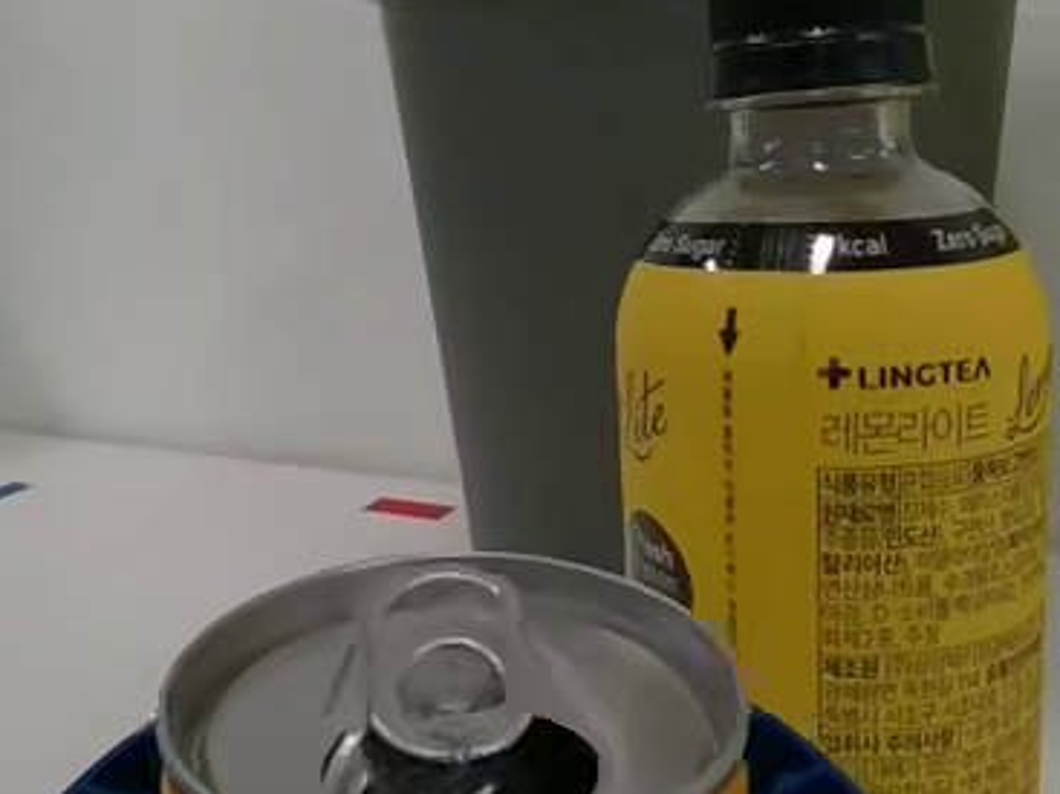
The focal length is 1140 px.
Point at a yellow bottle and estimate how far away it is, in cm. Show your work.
Location: (836, 397)
Edge pixels: (625, 493), (1044, 493)
Size in the image = 1044 - 625 = 419 px
Real size ≈ 5.7 cm
Depth = focal length · real size / size in the image = 1140 · 5.7 / 419 = 15.5 cm
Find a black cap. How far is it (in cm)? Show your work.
Location: (818, 12)
Edge pixels: (712, 21), (922, 5)
Size in the image = √((922 - 712)² + (21 - 5)²) = 211 px
Real size ≈ 2.8 cm
Depth = focal length · real size / size in the image = 1140 · 2.8 / 211 = 15.1 cm
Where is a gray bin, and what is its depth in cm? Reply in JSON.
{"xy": [538, 128], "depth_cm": 30.4}
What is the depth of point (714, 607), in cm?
15.8
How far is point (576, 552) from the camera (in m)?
0.344
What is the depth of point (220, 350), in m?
0.667
